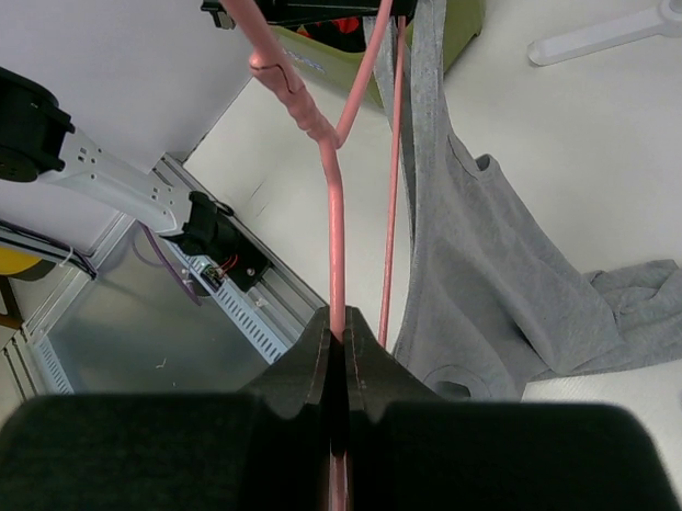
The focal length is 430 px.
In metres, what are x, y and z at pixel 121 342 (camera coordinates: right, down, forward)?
(-0.423, 0.168, 0.815)

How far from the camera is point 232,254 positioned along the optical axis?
73.2 centimetres

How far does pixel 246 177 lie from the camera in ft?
2.667

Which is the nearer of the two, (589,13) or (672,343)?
(672,343)

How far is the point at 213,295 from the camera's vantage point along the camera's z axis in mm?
753

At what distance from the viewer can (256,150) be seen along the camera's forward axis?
824 millimetres

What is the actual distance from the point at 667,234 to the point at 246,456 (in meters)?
0.615

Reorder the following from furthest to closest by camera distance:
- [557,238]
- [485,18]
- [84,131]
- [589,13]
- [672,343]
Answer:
[84,131] > [485,18] > [589,13] > [557,238] > [672,343]

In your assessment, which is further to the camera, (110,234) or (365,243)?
(110,234)

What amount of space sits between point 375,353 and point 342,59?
22.57 inches

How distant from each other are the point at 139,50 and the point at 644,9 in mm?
806

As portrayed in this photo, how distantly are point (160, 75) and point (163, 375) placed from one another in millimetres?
565

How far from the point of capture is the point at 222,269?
0.740 metres

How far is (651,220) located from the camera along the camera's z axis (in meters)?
0.512

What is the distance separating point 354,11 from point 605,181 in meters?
0.456

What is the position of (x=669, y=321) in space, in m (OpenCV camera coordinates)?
(0.355, 0.072, 0.456)

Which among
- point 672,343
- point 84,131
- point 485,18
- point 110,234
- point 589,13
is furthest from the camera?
point 110,234

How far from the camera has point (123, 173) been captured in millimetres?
530

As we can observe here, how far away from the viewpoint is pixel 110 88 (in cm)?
77.5

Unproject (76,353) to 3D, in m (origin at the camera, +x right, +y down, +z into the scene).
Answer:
(-0.537, 0.199, 0.858)

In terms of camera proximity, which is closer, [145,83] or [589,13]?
[589,13]

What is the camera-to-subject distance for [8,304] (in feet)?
7.246

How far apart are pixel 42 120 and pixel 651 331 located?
68.5cm
